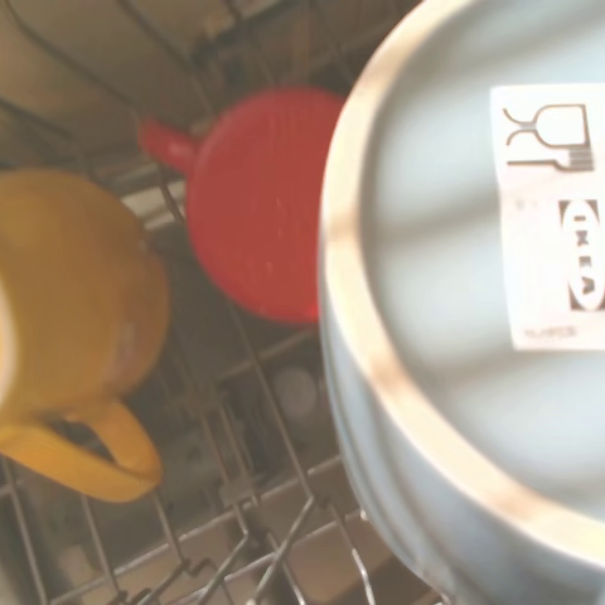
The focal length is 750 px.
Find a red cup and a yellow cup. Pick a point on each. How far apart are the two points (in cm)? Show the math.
Red cup: pixel (261, 203), depth ≈ 25.1 cm
Yellow cup: pixel (64, 315), depth ≈ 25.6 cm
Gap in the image plane ≈ 7.7 cm
Depth gap = 25.6 − 25.1 = 0.5 cm
Total distance = √(gap in the image plane² + depth gap²) = √(7.7² + 0.5²) = 7.7 cm
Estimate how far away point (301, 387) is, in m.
0.337
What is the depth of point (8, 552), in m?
0.351
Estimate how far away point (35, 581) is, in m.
0.345
